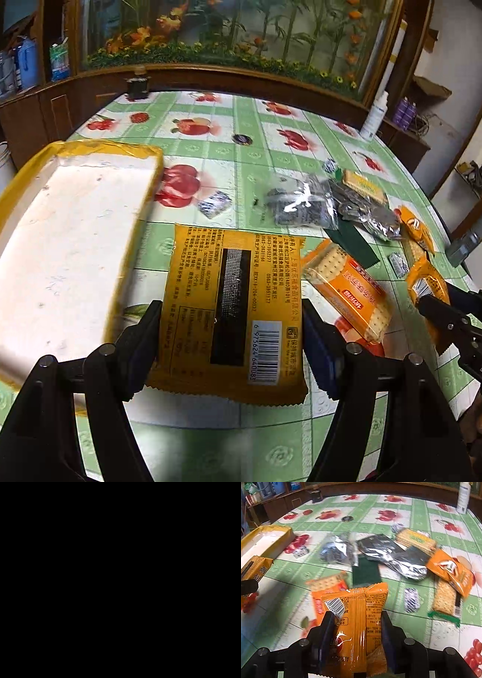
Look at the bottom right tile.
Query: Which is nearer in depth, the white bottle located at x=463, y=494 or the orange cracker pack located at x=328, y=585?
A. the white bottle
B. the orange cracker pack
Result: B. the orange cracker pack
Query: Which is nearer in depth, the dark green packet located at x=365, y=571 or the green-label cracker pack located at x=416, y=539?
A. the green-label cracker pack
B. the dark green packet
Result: B. the dark green packet
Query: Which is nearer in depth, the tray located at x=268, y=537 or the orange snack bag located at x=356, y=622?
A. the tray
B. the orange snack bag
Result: B. the orange snack bag
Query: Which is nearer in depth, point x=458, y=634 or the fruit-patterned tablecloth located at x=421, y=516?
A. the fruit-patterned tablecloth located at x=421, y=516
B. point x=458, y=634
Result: B. point x=458, y=634
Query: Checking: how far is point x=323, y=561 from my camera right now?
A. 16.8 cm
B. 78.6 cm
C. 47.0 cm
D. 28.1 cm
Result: D. 28.1 cm
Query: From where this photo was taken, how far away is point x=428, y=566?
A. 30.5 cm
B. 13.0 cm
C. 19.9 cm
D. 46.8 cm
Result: C. 19.9 cm
